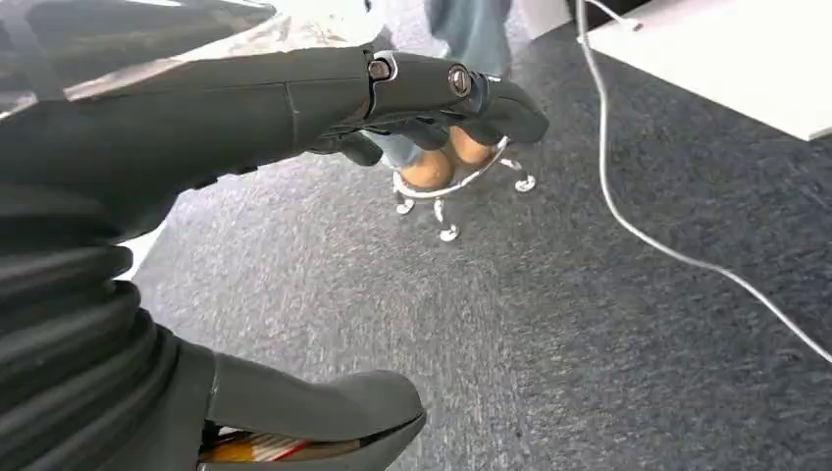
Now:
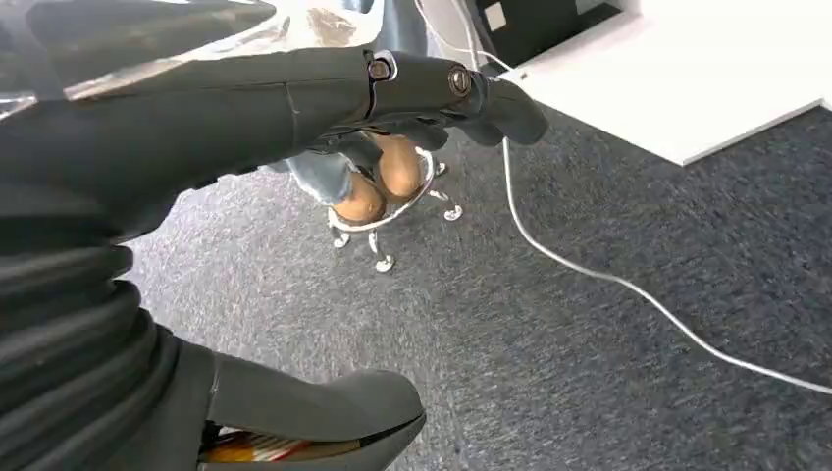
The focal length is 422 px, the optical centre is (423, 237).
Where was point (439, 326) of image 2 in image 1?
[504, 302]
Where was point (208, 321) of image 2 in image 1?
[273, 278]
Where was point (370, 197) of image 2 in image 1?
[438, 163]
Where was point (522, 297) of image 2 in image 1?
[599, 280]
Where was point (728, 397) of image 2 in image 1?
out of view
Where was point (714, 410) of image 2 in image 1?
[829, 429]
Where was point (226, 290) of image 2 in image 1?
[290, 250]
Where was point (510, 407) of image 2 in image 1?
[579, 396]
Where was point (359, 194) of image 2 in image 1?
[428, 160]
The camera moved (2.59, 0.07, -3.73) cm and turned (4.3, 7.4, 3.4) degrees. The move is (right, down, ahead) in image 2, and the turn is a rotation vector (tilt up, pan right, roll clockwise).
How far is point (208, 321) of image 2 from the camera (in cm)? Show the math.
Same point in image 1: (273, 278)
Lens distortion: small
Without the rotation = (273, 278) rotated by (-4.3, -7.4, -3.4) degrees = (210, 325)
Shift in y = 325 − 321 = 4 px, too small to triangulate
Depth ≈ 104.1 cm
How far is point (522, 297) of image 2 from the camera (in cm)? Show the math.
Same point in image 1: (599, 280)
Lens distortion: small
Without the rotation = (599, 280) rotated by (-4.3, -7.4, -3.4) degrees = (542, 301)
Shift in x = 542 − 522 = 20 px
Pixels from centre = 542 − 423 = 119 px
Depth = (focal length × move right − pixels from centre × move ahead) ÷ shift = (422 × 2.59 − 119 × (-3.73)) ÷ 20 = (1092.98 − (-443.87)) ÷ 20 = 1536.85 ÷ 20 = 76.8 cm
